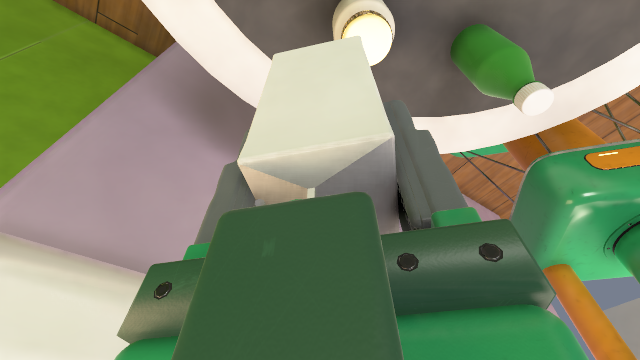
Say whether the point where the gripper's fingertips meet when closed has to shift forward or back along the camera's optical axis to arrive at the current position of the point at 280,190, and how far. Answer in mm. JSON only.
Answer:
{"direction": "back", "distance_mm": 61}

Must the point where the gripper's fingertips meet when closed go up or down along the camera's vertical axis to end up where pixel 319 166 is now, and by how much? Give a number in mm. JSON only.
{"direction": "down", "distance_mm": 18}

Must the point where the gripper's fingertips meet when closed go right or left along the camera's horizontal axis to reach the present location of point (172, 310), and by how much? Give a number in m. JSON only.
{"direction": "left", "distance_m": 0.039}

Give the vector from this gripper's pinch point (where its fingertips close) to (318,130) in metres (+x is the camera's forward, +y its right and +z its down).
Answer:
(-0.052, -0.004, 0.005)

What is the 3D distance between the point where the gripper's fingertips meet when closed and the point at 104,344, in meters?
0.27

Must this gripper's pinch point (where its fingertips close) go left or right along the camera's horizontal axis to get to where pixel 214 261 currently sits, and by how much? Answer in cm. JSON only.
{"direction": "left", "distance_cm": 2.2}

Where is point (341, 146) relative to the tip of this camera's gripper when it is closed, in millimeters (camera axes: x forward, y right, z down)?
(-60, 3, 12)

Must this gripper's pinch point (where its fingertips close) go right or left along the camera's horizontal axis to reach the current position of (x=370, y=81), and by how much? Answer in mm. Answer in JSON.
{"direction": "right", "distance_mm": 18}

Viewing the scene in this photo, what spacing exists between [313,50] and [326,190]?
0.11 meters

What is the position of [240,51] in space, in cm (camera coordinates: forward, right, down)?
(43.9, -11.8, -19.0)

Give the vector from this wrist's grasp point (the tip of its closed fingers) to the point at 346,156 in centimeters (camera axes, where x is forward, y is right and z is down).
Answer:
(-6.0, 0.5, 1.5)

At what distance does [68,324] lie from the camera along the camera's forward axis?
9.72 inches

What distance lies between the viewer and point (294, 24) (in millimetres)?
409

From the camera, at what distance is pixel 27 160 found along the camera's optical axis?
2.200 feet

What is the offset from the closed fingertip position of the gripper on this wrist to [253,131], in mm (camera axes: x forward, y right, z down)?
(-41, -30, 4)

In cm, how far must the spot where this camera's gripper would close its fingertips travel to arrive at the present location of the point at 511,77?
27.4

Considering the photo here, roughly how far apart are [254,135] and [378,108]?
48mm

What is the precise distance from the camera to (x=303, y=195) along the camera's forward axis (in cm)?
8.8

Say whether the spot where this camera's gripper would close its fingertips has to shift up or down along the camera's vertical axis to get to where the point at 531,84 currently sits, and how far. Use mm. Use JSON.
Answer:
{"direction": "up", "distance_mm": 73}

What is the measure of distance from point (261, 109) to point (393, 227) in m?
0.07
